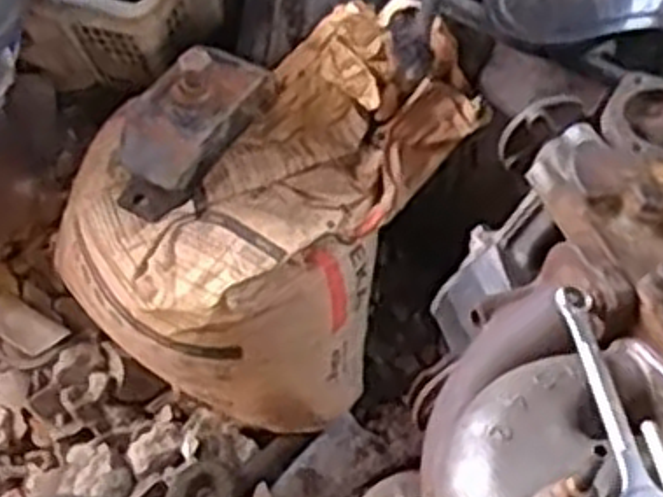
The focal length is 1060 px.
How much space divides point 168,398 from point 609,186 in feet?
1.997

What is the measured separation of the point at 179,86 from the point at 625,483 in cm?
58.5

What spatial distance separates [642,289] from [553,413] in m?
0.088

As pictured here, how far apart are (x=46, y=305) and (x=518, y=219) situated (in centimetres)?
64.2

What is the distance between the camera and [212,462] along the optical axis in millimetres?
1000

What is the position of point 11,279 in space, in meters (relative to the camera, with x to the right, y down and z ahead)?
(-0.355, 0.033, 1.149)

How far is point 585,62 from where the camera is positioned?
94.5 cm

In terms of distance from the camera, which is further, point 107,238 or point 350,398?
point 350,398

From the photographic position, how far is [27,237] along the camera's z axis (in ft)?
3.869

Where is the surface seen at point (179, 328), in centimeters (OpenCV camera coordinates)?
(-13.3, 6.9, 91.3)

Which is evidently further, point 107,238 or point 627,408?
point 107,238

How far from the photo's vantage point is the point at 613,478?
1.602ft

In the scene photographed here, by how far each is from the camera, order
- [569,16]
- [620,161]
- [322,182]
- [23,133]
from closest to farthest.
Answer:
1. [620,161]
2. [569,16]
3. [322,182]
4. [23,133]

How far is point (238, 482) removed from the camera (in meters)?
0.995

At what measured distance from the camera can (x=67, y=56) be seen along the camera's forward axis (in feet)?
4.045

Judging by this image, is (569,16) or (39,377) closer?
(569,16)

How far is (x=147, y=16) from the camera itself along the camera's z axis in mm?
1109

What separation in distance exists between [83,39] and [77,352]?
0.351m

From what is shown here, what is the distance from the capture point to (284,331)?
940 millimetres

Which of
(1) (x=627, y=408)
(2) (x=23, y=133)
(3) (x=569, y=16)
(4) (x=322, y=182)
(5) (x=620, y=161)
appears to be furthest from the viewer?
(2) (x=23, y=133)

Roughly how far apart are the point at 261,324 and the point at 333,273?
8.1 cm

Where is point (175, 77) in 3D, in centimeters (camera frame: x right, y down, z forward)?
(-13.9, -15.0, 94.7)

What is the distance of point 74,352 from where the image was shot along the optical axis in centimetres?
109.9
